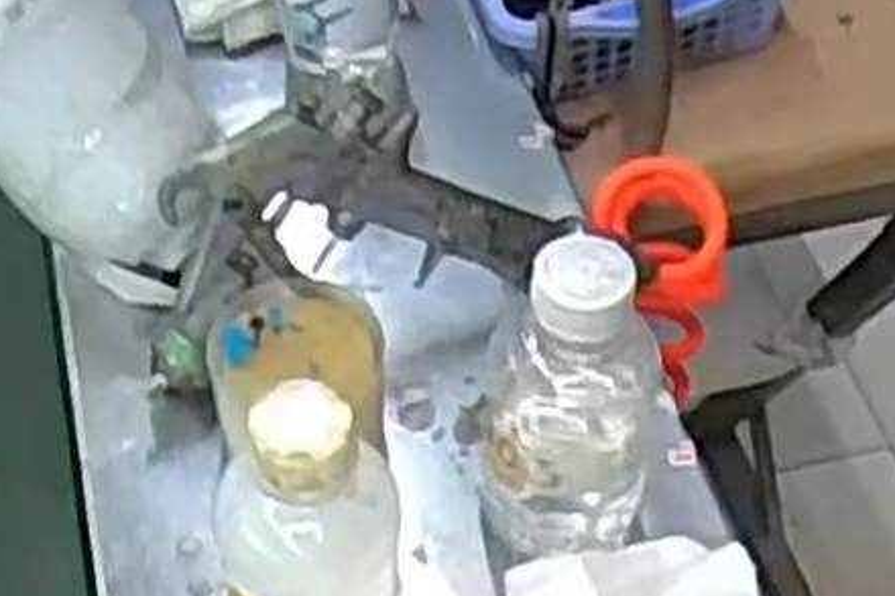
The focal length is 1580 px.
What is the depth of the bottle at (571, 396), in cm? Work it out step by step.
Edges: (598, 235), (544, 556)
True span ≈ 11.4 cm
Apparent span = sqrt((598 - 544)^2 + (556 - 235)^2) = 326 px
Distance from the camera = focal length * true span / apparent span = 1580 * 11.4 / 326 = 55.3 cm
